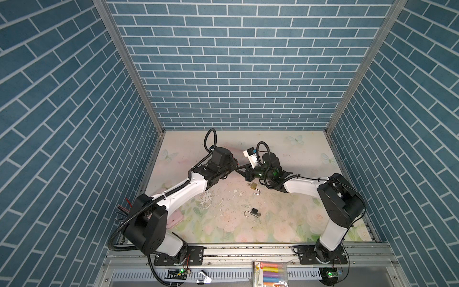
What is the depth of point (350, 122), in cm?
105.2
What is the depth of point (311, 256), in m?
0.75
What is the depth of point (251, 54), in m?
0.88
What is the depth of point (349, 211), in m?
0.48
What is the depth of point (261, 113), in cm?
116.2
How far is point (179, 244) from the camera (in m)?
0.63
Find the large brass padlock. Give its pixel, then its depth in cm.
(253, 185), 96.1 cm
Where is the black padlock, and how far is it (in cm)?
(255, 212), 86.8 cm
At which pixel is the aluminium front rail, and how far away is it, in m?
(382, 255), 0.773 m
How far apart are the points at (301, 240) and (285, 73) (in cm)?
83.2
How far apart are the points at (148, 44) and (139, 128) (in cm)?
44.0
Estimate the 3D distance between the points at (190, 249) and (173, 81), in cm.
85.4
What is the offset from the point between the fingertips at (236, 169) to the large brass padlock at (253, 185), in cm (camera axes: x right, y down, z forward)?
9.4, 10.2, 9.1
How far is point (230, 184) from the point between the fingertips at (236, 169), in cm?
14.7
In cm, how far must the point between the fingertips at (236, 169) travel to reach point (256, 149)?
16.3
